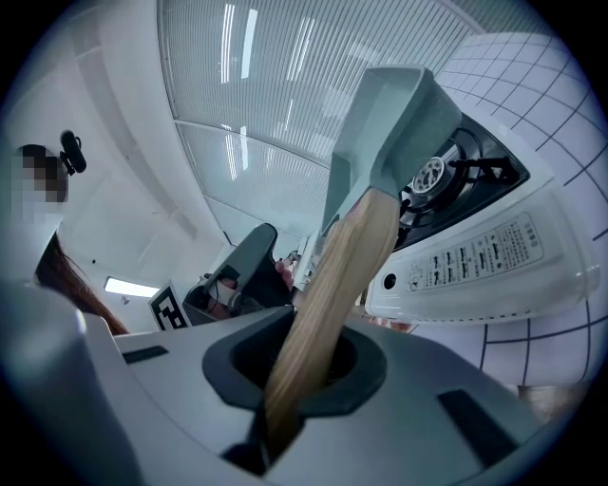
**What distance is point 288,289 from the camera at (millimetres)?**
199 mm

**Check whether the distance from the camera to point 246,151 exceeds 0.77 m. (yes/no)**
yes

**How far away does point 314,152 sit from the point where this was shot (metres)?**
0.822 m

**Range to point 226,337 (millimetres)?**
61 mm

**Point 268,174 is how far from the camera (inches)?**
43.8 in

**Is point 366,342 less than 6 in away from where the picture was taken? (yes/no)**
yes

